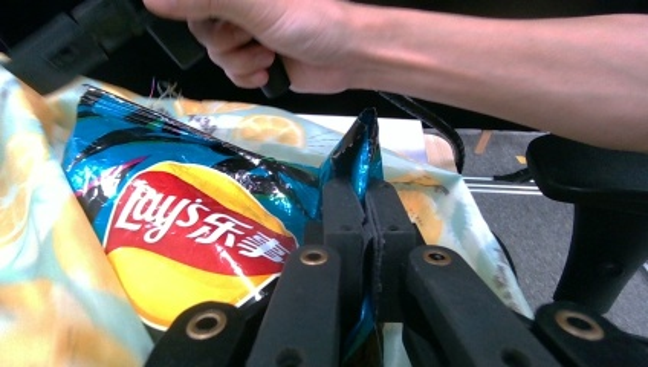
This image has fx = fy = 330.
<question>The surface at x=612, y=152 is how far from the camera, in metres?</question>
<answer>approximately 0.297 metres</answer>
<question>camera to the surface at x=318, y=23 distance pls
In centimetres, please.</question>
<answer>approximately 18.5 centimetres</answer>
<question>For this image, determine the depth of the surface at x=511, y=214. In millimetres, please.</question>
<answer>approximately 1191 millimetres</answer>
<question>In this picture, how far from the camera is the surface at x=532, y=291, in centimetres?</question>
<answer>approximately 99.0 centimetres</answer>
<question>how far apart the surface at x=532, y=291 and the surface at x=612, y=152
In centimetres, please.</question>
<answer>approximately 85.9 centimetres</answer>
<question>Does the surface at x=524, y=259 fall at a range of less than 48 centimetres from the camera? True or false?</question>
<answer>false</answer>
